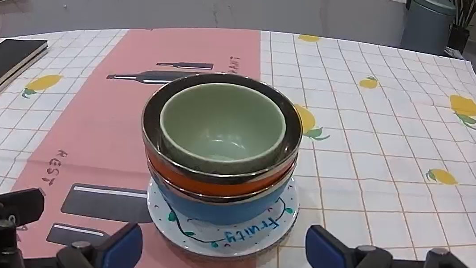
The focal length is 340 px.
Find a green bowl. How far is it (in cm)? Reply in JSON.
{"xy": [216, 128], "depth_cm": 25.2}
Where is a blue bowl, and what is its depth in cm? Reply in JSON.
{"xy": [221, 215], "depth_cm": 24.5}
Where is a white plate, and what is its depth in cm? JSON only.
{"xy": [204, 239], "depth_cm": 26.6}
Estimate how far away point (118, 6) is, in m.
1.524
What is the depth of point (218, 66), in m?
0.526
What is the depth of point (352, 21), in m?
1.516
